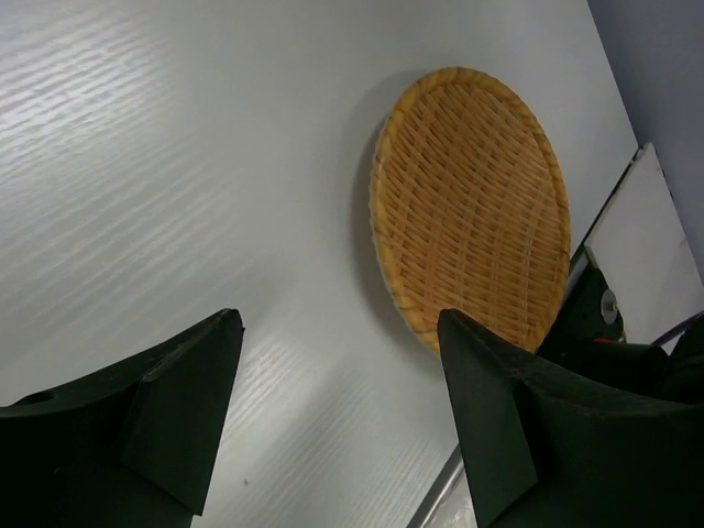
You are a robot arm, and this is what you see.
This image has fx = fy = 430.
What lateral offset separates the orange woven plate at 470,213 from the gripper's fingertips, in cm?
7.6 centimeters right
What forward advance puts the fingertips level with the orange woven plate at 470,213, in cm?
10.8 centimeters
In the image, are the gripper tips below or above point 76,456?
above
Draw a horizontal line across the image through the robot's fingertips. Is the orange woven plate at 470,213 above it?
yes
